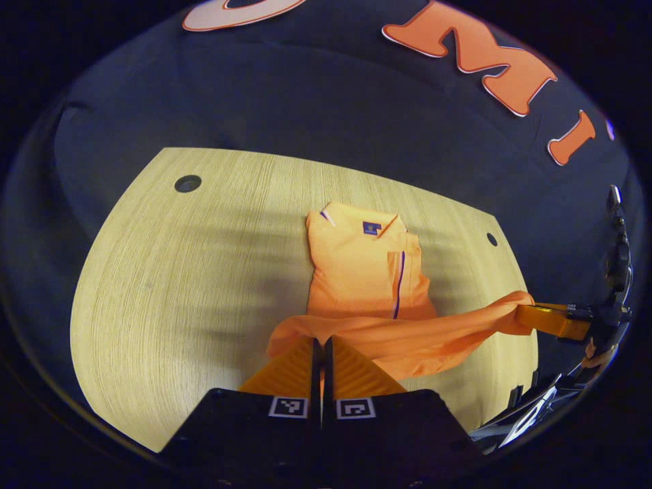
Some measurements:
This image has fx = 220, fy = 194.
[request] In this picture, how far from the camera is the point at (409, 310), in centimetres? No need to be exact.
[reply] 33
[request] Can you tell if the point at (367, 383) is closer to the camera than the point at (380, 399)? Yes or no?
[reply] No
[request] For the point at (305, 189) and the point at (367, 371), which is farther from the camera?
[reply] point at (305, 189)
[request] Please give distance of the point at (238, 137) from the point at (305, 189). Answer in centimetres. No need to be exact.
[reply] 21
[request] Now determine: the point at (430, 201) or the point at (238, 137), which is farther from the camera?
[reply] point at (430, 201)
[request] What is the distance between the point at (430, 201) and the point at (409, 310), measured point to point, in centimetres? No need to be exact.
[reply] 40
[request] How far is the point at (367, 371) from the point at (380, 399), in centimetres? No need to be exact.
[reply] 3
